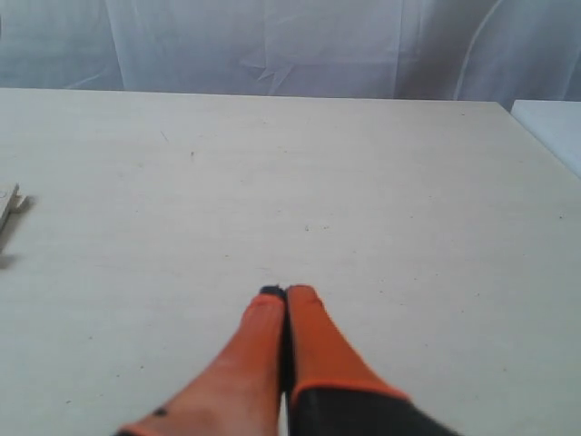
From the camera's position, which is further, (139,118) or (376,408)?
(139,118)

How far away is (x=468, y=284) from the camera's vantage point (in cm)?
36.8

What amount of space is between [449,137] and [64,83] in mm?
652

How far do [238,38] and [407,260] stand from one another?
497 mm

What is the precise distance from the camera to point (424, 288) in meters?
0.362

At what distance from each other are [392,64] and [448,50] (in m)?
0.087

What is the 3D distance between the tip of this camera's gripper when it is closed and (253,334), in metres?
0.032

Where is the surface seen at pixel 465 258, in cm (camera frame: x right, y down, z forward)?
(15.4, 5.2, 39.3)

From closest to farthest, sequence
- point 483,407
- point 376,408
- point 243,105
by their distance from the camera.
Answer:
point 376,408 < point 483,407 < point 243,105

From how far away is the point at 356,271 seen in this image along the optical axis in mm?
374

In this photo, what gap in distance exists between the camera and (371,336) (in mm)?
322

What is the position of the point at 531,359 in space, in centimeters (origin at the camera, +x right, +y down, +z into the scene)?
(16.7, 11.1, 31.2)

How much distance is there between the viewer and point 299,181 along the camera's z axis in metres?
0.483

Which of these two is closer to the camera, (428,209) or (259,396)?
(259,396)

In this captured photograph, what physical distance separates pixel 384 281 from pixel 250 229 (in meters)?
0.129

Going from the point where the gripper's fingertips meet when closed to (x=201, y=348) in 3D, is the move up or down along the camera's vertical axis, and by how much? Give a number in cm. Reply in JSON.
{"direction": "down", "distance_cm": 7.1}

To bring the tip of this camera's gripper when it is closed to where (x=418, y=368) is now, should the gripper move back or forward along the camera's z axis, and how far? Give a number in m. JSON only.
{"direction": "forward", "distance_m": 0.183}

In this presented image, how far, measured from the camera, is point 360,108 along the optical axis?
64.4cm

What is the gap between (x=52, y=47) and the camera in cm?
75.6

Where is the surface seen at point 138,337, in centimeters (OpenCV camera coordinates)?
(-10.5, 9.7, 31.4)

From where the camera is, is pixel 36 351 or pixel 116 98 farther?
pixel 116 98

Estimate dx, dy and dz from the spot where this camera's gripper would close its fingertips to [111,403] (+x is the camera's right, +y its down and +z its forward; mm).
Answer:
(-108, 93, 155)

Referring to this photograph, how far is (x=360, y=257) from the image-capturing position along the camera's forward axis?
0.389m

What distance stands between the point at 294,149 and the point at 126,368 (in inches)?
12.58

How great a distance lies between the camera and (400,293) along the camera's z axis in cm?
35.7

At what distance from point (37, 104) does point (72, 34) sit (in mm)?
190

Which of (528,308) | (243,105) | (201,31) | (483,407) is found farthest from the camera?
(201,31)
